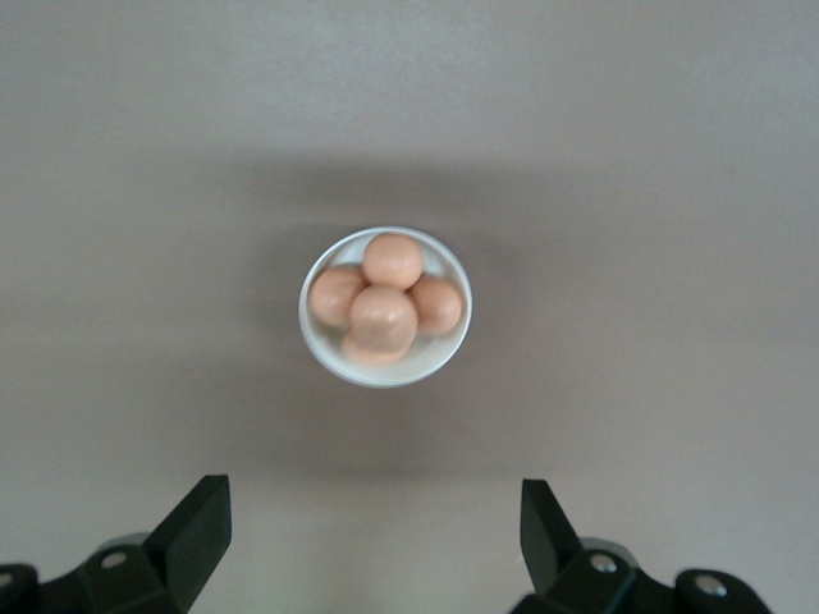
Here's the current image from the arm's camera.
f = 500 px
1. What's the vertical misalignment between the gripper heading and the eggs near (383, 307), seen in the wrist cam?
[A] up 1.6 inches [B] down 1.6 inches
A
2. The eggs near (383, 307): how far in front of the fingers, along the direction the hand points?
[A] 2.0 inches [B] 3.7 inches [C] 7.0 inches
C
